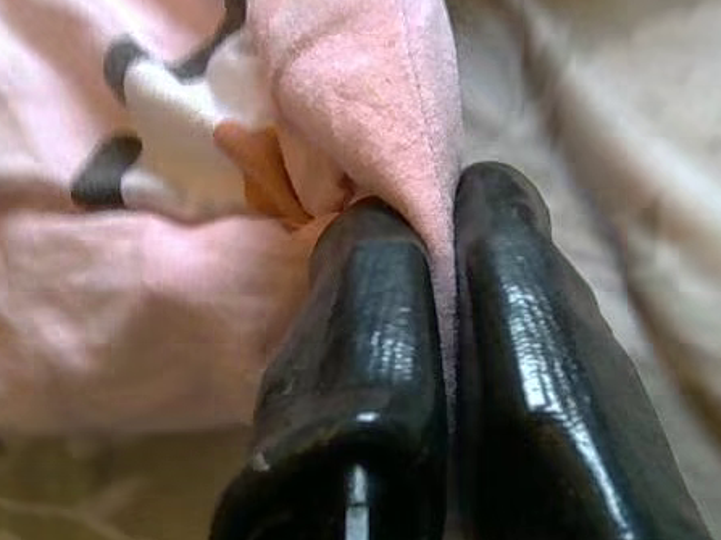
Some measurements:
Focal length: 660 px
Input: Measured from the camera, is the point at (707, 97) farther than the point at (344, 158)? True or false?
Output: True
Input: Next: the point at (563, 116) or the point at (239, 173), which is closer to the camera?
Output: The point at (239, 173)
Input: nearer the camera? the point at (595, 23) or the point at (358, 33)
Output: The point at (358, 33)
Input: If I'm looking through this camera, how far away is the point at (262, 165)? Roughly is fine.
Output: Roughly 5 inches
